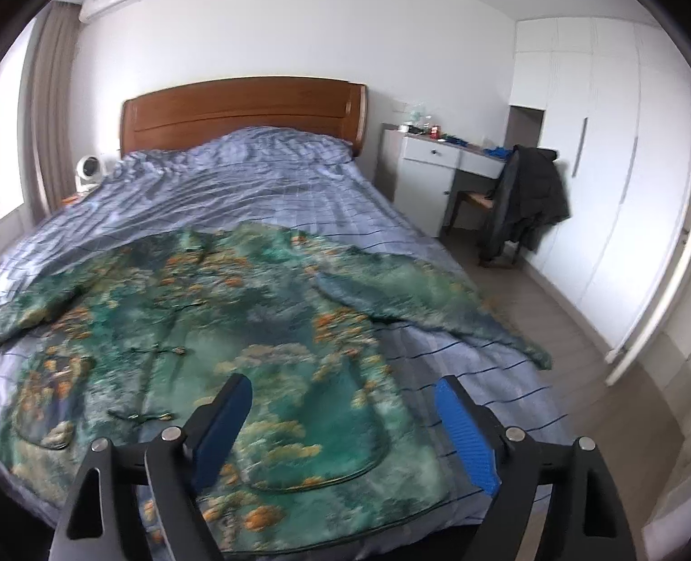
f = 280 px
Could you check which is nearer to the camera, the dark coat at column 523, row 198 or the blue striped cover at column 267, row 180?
blue striped cover
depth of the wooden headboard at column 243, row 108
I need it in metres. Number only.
1.53
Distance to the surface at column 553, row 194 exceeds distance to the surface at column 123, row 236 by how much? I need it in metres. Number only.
0.88
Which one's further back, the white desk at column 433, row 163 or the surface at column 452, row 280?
white desk at column 433, row 163
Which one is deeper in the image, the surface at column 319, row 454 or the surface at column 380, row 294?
surface at column 380, row 294
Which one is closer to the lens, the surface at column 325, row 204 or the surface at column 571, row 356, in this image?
surface at column 325, row 204
